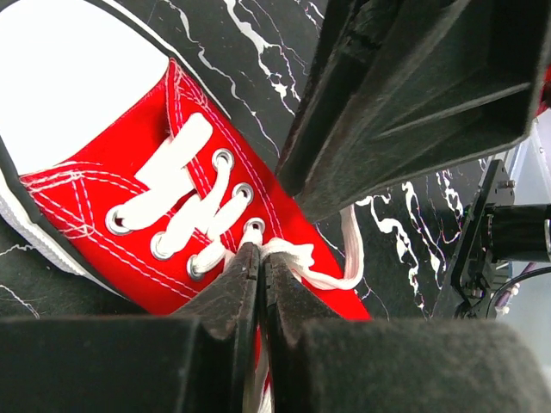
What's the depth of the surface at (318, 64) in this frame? 0.125 metres
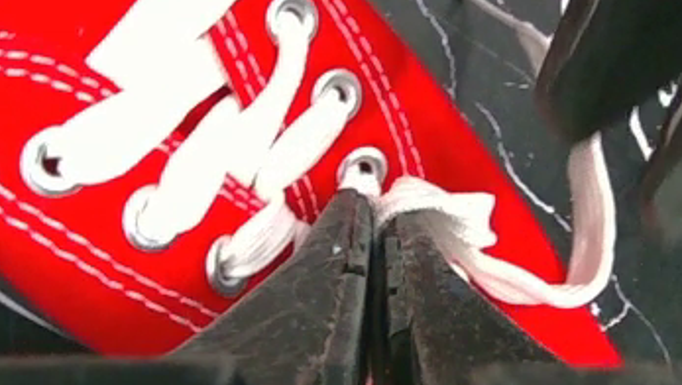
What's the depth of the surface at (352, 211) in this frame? 0.140 metres
